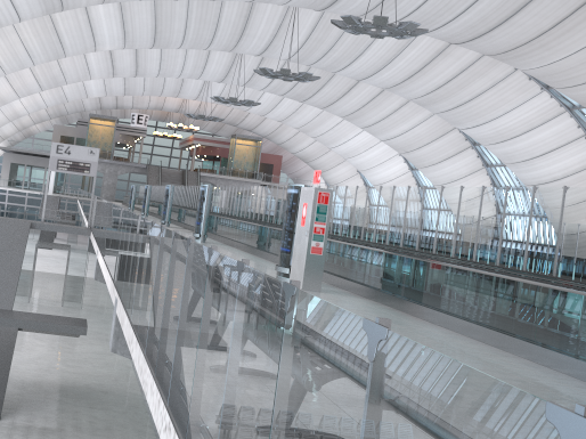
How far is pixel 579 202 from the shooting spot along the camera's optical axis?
1458 cm

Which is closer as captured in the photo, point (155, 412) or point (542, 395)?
point (155, 412)

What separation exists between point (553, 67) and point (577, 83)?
163 cm

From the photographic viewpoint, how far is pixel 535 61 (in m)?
52.5

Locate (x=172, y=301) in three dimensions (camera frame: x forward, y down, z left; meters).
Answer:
(6.70, 0.55, 0.80)

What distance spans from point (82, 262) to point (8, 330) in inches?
846

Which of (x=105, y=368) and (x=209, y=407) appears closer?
(x=209, y=407)

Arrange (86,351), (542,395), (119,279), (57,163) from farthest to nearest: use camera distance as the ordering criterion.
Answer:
(86,351) → (57,163) → (119,279) → (542,395)

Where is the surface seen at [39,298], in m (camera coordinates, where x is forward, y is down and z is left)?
(53.69, 4.27, 13.66)

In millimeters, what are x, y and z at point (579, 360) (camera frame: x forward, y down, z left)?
(10810, 1441, -2917)

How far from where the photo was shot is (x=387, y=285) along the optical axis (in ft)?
57.2

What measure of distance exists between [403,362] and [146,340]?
6126mm

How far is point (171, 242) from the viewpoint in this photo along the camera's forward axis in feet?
23.8

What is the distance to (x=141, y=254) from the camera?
9790 millimetres

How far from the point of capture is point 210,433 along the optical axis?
180 inches

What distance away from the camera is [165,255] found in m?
7.53

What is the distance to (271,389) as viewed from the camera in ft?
11.4

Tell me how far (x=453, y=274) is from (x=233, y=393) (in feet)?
35.4

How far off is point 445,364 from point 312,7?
168 feet

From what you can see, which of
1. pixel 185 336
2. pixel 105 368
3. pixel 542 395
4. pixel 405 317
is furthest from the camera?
pixel 105 368

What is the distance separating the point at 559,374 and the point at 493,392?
31.3ft

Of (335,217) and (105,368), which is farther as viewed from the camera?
(105,368)

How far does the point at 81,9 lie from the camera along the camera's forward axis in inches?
2370
